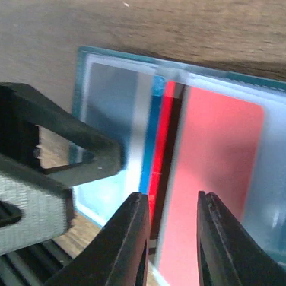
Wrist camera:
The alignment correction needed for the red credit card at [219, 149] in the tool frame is 1.7 centimetres right and 1.0 centimetres up.
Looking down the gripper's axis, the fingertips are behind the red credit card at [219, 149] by 2.0 centimetres.
